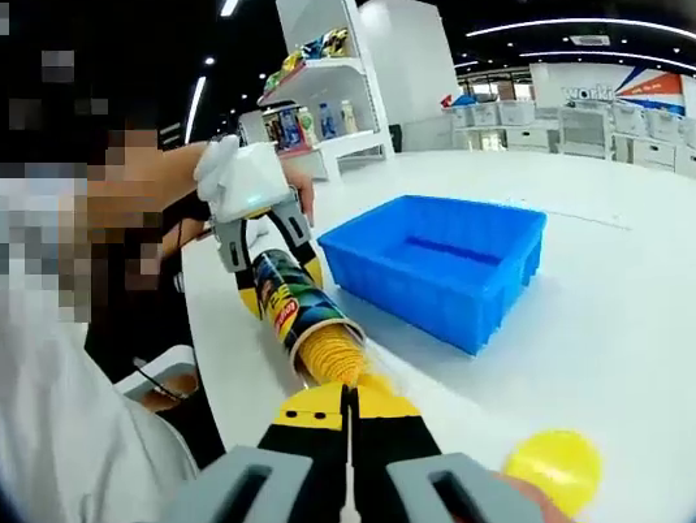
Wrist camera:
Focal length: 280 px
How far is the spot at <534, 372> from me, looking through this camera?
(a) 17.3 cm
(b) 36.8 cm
(a) 17.3 cm
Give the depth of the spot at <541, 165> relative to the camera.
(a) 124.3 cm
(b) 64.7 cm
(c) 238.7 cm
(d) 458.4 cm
(b) 64.7 cm
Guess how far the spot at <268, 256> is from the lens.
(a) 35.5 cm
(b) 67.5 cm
(a) 35.5 cm
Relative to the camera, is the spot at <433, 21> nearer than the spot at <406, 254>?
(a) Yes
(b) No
(b) No
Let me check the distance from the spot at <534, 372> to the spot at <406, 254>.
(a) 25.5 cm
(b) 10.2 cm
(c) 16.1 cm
(a) 25.5 cm
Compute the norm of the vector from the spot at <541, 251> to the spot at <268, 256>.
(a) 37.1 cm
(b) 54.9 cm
(a) 37.1 cm
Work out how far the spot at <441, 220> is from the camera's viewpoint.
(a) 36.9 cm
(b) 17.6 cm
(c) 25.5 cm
(a) 36.9 cm
